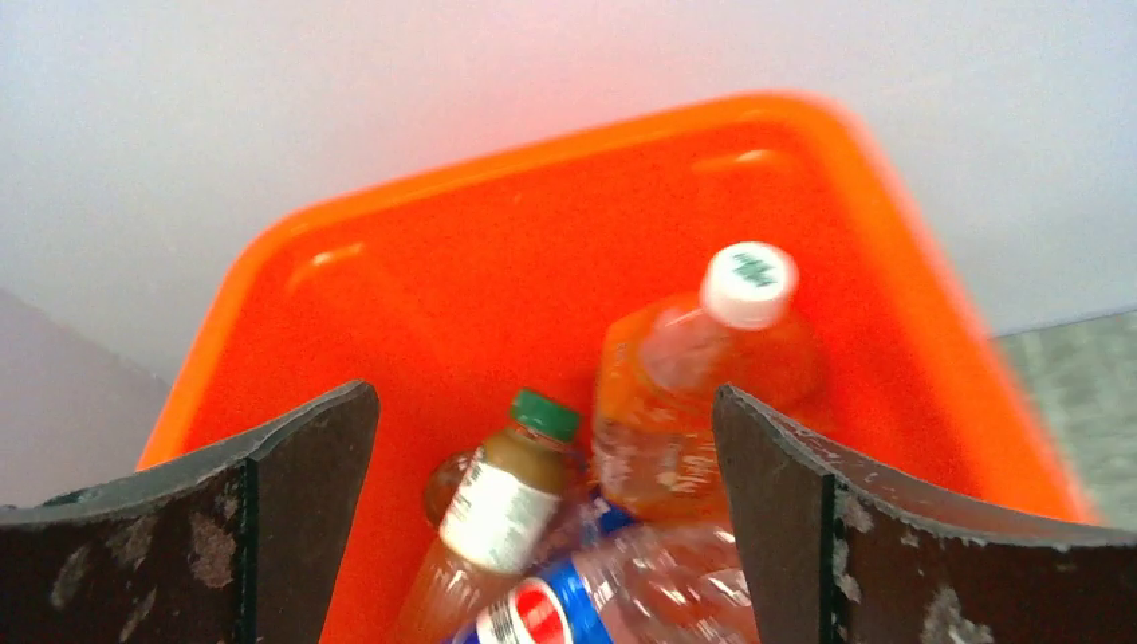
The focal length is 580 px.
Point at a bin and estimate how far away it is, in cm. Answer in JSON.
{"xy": [440, 287], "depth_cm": 33.9}
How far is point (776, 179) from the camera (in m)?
0.269
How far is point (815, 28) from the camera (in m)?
0.319
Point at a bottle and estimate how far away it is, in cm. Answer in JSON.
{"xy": [519, 476], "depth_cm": 24.3}
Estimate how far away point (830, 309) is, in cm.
24.1
